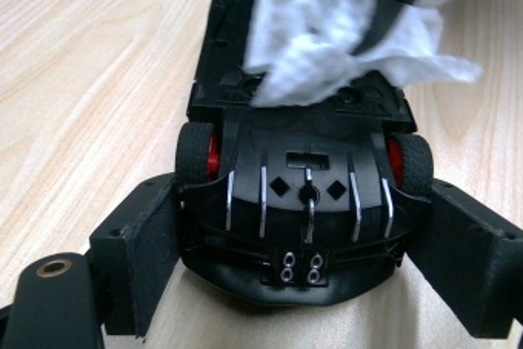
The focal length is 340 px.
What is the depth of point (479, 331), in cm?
6.7
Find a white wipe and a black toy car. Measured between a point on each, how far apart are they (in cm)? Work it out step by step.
White wipe: pixel (311, 22), depth ≈ 8.3 cm
Black toy car: pixel (305, 179), depth ≈ 7.5 cm
Gap across the image ≈ 3.9 cm
Depth gap = 8.3 − 7.5 = 0.8 cm
Total distance = √(gap across the image² + depth gap²) = √(3.9² + 0.8²) = 4.0 cm
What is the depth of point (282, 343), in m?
0.097
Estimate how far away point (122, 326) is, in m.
0.063
